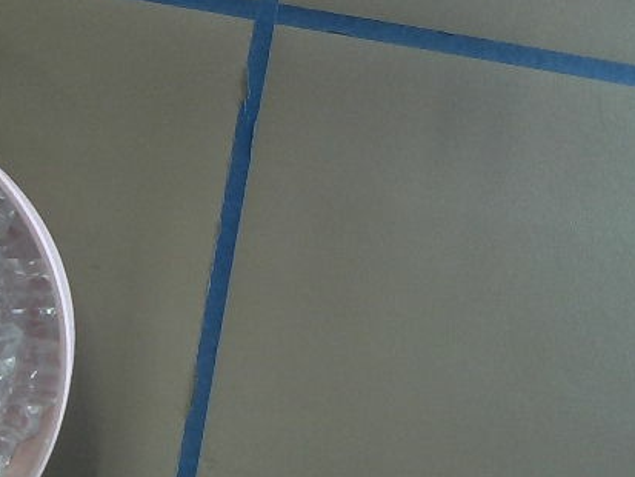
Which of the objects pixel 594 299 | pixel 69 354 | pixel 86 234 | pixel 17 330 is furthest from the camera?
pixel 594 299

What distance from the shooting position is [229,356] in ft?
1.177

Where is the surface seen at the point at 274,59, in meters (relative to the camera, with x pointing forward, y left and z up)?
(0.352, 0.022, 0.089)

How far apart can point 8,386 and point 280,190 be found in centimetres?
15.6

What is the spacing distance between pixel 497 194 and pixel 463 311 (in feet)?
0.201

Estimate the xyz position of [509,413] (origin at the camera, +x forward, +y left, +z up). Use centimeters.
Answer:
(37.3, -9.8, -8.9)

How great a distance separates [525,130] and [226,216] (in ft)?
0.511

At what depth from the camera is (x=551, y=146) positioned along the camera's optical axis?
367 millimetres

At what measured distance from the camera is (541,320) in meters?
0.372

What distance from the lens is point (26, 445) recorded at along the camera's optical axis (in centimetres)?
29.8

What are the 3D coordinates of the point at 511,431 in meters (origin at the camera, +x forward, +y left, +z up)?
(0.374, -0.099, -0.099)

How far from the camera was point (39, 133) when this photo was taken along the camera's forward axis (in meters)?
0.344

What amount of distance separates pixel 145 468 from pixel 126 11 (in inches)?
9.06

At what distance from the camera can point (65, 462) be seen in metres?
0.354

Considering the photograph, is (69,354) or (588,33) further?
(588,33)

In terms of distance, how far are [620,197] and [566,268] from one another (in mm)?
45

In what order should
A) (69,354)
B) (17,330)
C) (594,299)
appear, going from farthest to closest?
(594,299) > (17,330) > (69,354)

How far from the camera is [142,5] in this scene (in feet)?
1.133

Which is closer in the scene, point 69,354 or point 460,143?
point 69,354

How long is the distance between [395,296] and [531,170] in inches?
3.65

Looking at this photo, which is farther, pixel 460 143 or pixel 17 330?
pixel 460 143

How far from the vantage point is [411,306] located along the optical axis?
1.199ft

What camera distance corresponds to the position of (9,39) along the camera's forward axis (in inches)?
13.40
